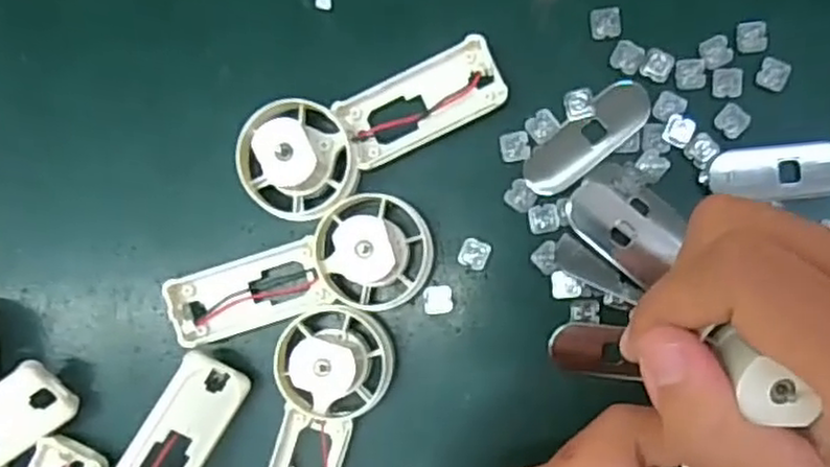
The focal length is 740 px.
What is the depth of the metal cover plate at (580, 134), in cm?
25.8
